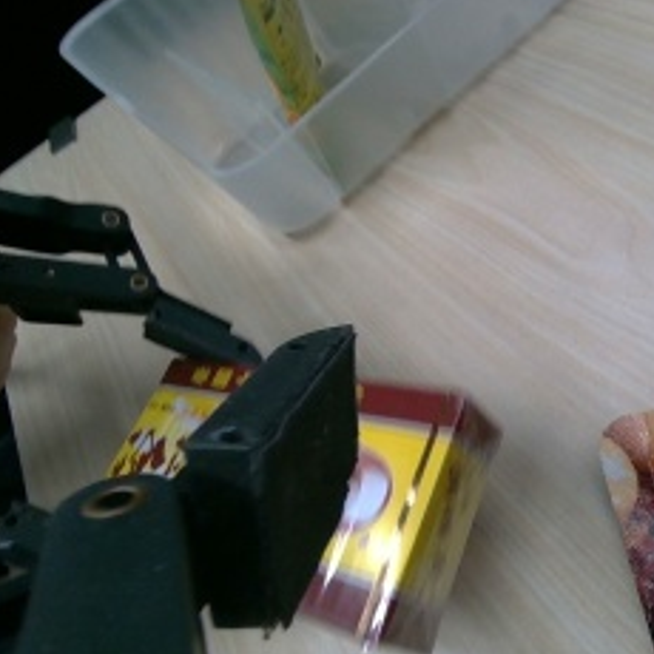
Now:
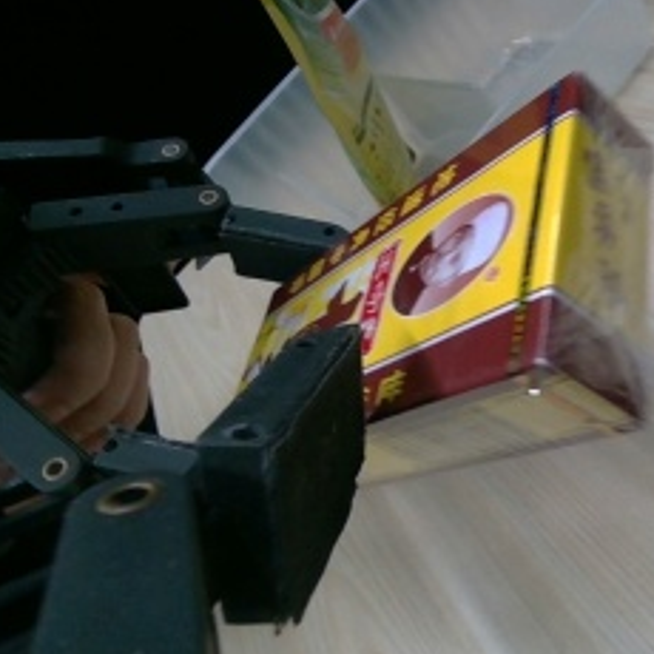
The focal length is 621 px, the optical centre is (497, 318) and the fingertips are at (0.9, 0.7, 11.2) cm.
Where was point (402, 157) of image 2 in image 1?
[309, 53]
